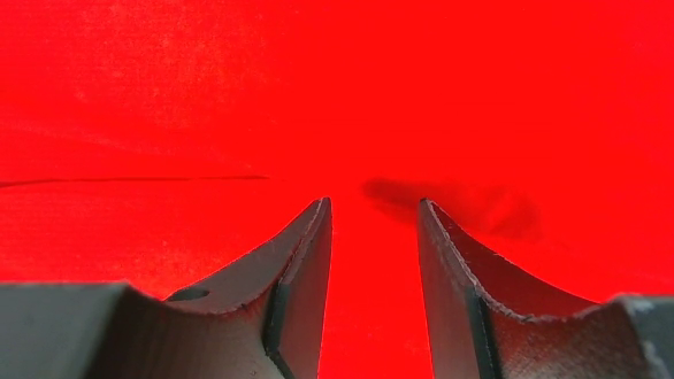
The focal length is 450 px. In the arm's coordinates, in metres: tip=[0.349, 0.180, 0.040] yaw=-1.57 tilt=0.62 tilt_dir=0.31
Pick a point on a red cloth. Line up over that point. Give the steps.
Red cloth: pixel (502, 46)
Going straight down, the gripper lands at: (388, 183)
Offset right in the picture ≈ 0.038 m
Offset up in the picture ≈ 0.052 m
Picture right, in the arm's axes = (cos(yaw), sin(yaw)) = (cos(-1.57), sin(-1.57)) = (0.001, -1.000)
Picture up, in the arm's axes = (-sin(yaw), cos(yaw)) = (1.000, 0.001)
Move = offset right × picture right + offset up × picture up = 0.038 × (0.001, -1.000) + 0.052 × (1.000, 0.001) = (0.052, -0.038) m
Goal = tip + move = (0.349, 0.180) + (0.052, -0.038) = (0.401, 0.142) m
Length of the move = √(0.052² + (-0.038)²) = 0.064 m
Lined up before the move (within 0.02 m)? 0.064 ≥ 0.02, so no
